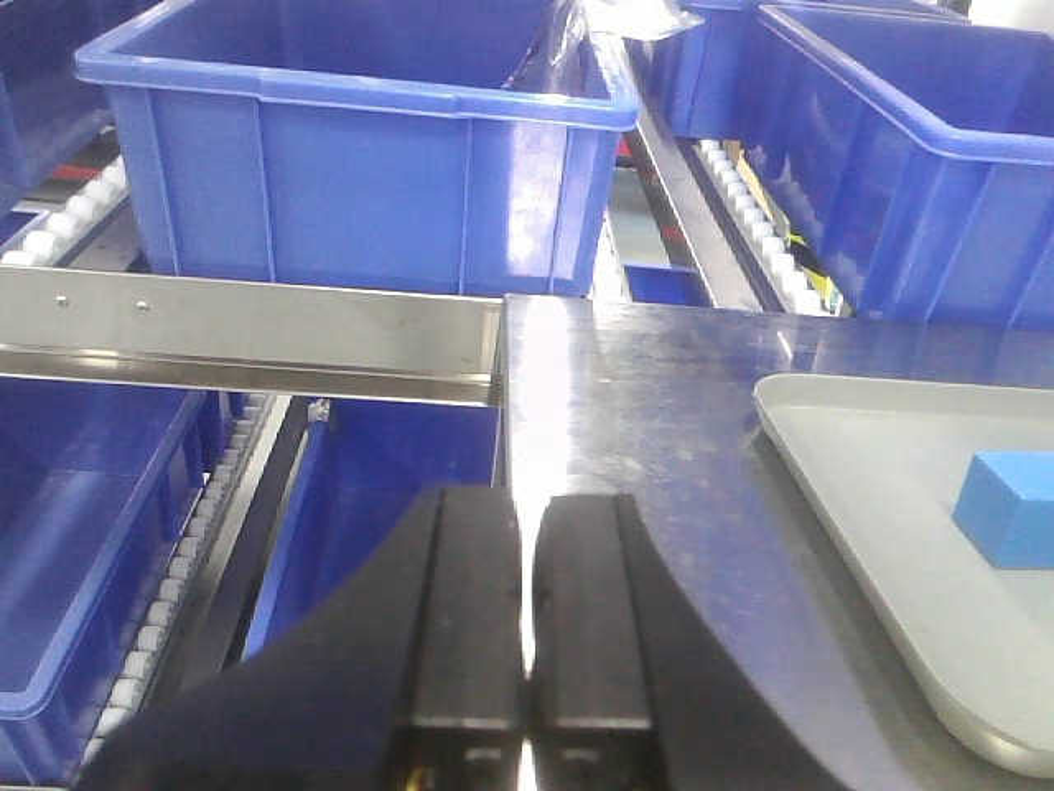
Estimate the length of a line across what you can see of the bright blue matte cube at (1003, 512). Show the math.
Real size ≈ 4.7 cm
Endpoints: (1003, 452), (1003, 567)
Size in pixels = 567 − 452 = 115 px
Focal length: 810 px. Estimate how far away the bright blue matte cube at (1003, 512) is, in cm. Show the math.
Distance = focal length × real size / size in pixels = 810 × 4.7 / 115 = 33.1 cm
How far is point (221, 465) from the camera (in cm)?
123.3
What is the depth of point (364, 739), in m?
0.06
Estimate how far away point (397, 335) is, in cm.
60.1
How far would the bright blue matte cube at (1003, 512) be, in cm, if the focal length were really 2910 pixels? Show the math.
Distance = focal length × real size / size in pixels = 2910 × 4.7 / 115 = 118.9 cm
